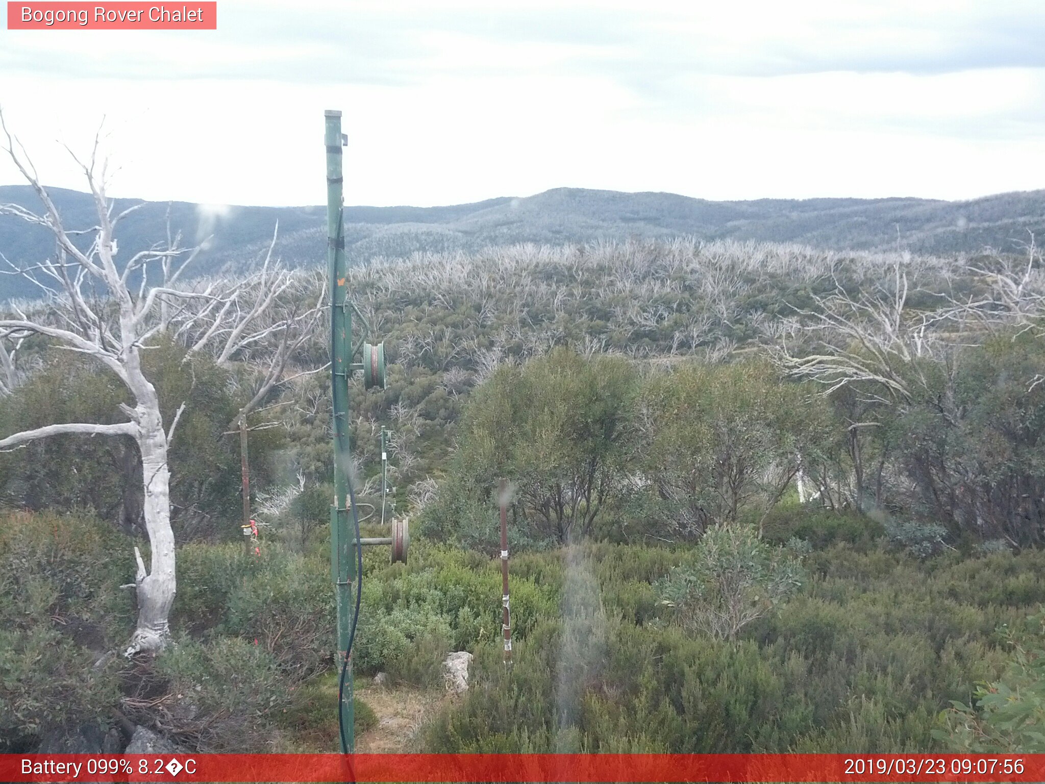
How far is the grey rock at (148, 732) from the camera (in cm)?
586.3
